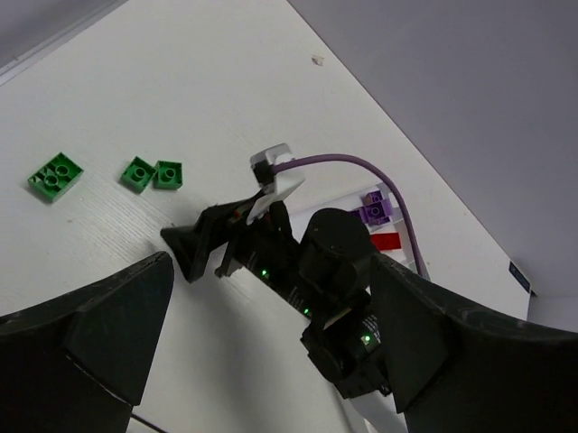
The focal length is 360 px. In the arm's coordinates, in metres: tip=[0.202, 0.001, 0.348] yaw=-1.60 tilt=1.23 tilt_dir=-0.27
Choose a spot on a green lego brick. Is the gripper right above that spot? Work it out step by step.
Green lego brick: pixel (60, 173)
Going straight down, the gripper lands at: (120, 297)
Offset right in the picture ≈ -0.083 m
Offset up in the picture ≈ 0.137 m
Picture right, in the arm's axes = (cos(yaw), sin(yaw)) = (cos(-1.60), sin(-1.60)) = (-0.029, -1.000)
Picture up, in the arm's axes = (-sin(yaw), cos(yaw)) = (1.000, -0.029)
Move = offset right · picture right + offset up · picture up = -0.083 · (-0.029, -1.000) + 0.137 · (1.000, -0.029) = (0.139, 0.079) m
Target = tip + move = (0.202, 0.001) + (0.139, 0.079) = (0.341, 0.080) m
Length of the move = √(0.139² + 0.079²) = 0.160 m
Lined up (within 0.02 m)? 0.160 ≥ 0.02, so no
